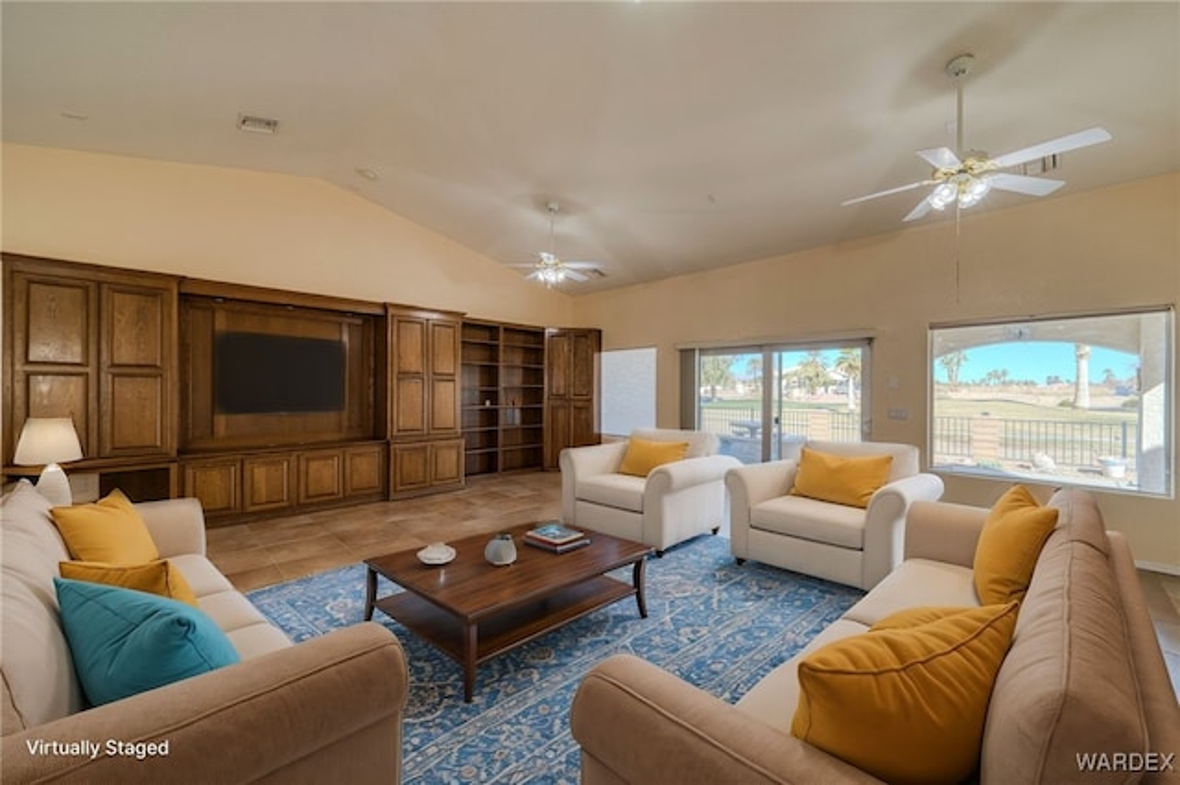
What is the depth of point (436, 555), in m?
2.463
